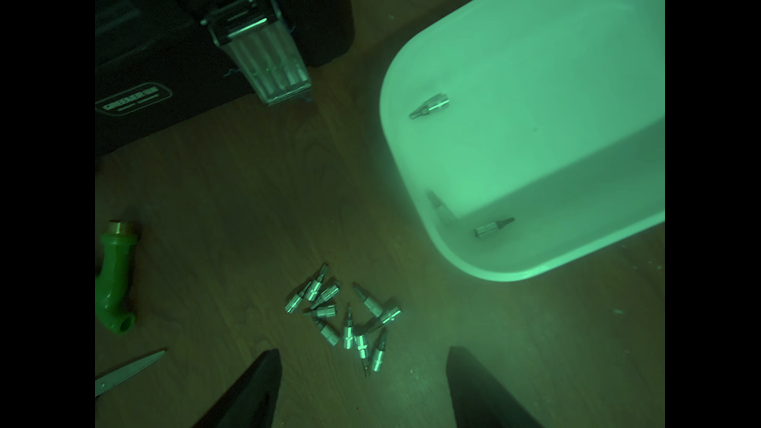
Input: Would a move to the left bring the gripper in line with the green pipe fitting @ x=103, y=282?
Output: yes
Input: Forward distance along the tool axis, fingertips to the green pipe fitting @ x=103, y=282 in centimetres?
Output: 12.8 cm
